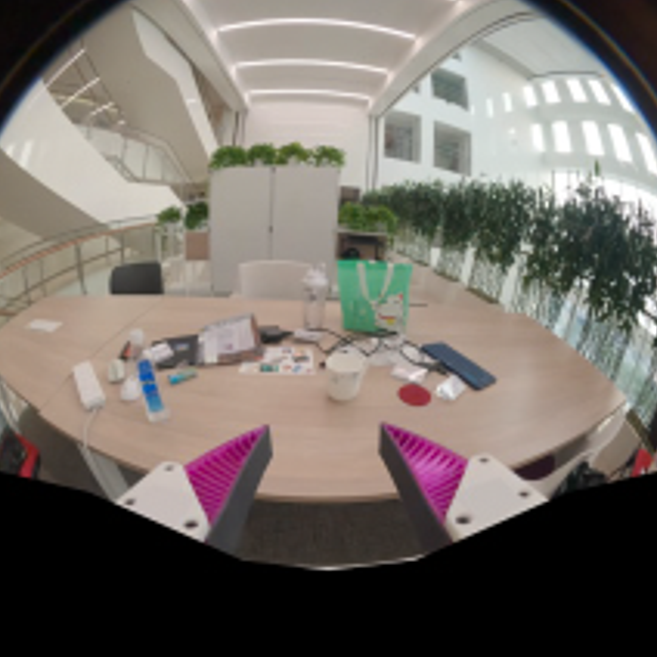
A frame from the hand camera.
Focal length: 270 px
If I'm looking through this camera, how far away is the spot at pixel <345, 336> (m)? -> 0.973 m.
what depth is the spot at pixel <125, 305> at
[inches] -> 44.3 in.
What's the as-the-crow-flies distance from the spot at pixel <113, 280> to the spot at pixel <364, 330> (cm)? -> 176.8 cm.
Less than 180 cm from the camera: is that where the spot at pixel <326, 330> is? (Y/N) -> Y.
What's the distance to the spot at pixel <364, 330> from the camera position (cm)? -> 100.6 cm.
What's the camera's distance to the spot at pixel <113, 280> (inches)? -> 57.0 in.
